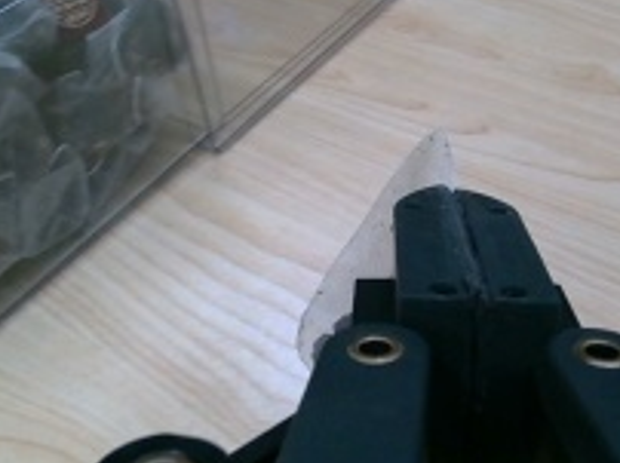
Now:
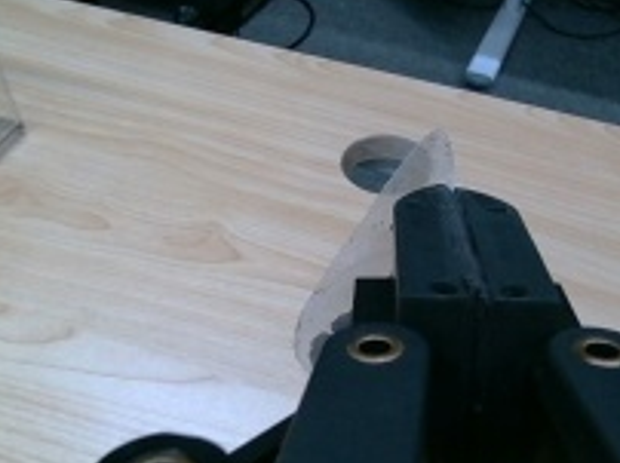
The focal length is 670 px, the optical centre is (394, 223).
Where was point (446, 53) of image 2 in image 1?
out of view
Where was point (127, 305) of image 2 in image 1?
[530, 116]
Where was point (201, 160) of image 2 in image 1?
[574, 17]
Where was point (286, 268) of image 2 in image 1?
out of view
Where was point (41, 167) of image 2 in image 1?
[432, 9]
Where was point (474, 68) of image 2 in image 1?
out of view
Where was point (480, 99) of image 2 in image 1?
out of view
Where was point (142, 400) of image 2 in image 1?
[558, 186]
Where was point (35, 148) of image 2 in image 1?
out of view
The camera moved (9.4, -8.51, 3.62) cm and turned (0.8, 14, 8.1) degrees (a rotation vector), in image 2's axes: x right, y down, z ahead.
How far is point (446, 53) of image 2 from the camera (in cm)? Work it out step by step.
Same point in image 1: out of view, so can't triangulate
Depth by eye ~ 162.9 cm
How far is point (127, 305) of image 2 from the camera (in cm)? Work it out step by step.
Same point in image 1: (530, 116)
Lens distortion: small
Without the rotation = (530, 116) rotated by (-0.8, -14, -8.1) degrees = (349, 121)
Parallax in x = 349 - 127 = 222 px
Pixels from centre = 349 - 394 = -45 px
Depth = (focal length * move right - pixels from centre * move ahead) / parallax = (670 * 9.4 - (-45) * 3.62) / 222 = (6298 - (-162.9)) / 222 = 6460.9 / 222 = 29.1 cm
